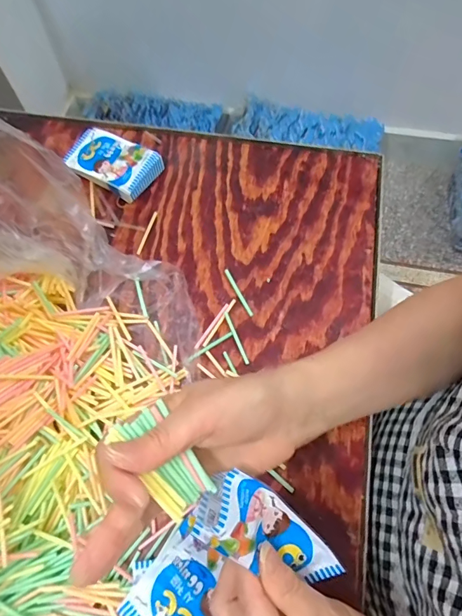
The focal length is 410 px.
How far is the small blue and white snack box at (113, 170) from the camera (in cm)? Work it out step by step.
Opposite edges: (77, 139), (152, 183)
Physical span ≈ 11.2 cm
Span in the image = √((152 − 77)² + (183 − 139)²) = 87 px
Distance from the camera = focal length × physical span ÷ span in the image = 410 × 11.2 ÷ 87 = 52.8 cm
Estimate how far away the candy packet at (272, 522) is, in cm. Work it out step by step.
Opposite edges: (206, 493), (334, 577)
Physical span ≈ 10.0 cm
Span in the image = √((334 − 206)² + (577 − 493)²) = 153 px
Distance from the camera = focal length × physical span ÷ span in the image = 410 × 10.0 ÷ 153 = 26.8 cm
